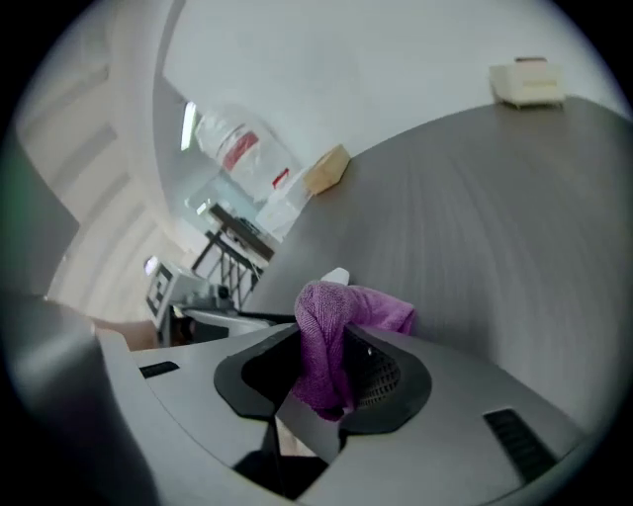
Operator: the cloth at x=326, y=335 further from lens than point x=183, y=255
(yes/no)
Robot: no
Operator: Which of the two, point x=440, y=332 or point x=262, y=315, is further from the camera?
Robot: point x=262, y=315
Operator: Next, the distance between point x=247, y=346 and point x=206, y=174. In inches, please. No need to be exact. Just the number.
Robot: 192
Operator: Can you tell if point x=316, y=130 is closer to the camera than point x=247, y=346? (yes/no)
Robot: no
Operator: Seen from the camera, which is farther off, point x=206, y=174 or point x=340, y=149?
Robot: point x=206, y=174
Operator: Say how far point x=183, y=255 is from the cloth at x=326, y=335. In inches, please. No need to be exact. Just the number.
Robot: 188
